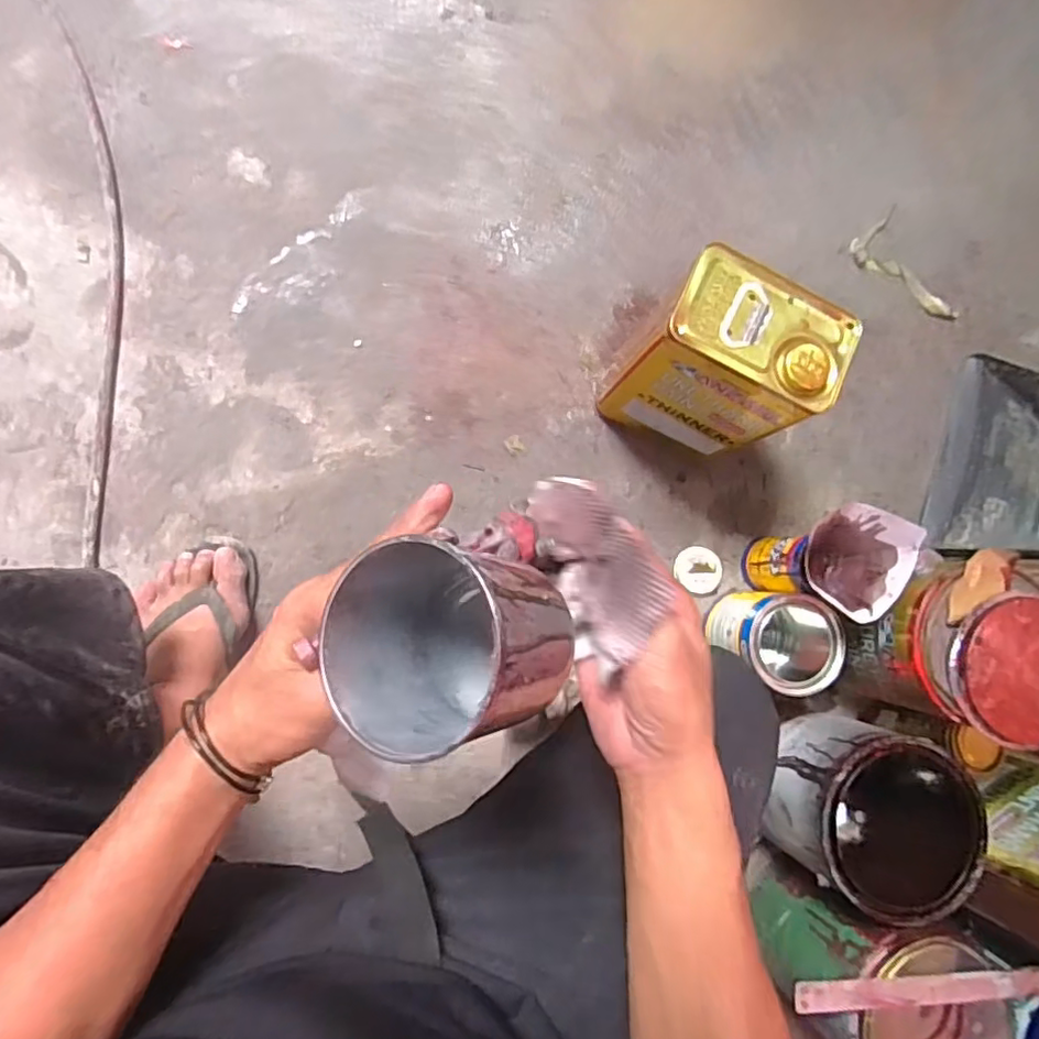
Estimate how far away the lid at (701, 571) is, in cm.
82.8
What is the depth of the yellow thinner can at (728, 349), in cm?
70.6
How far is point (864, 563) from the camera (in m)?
0.66
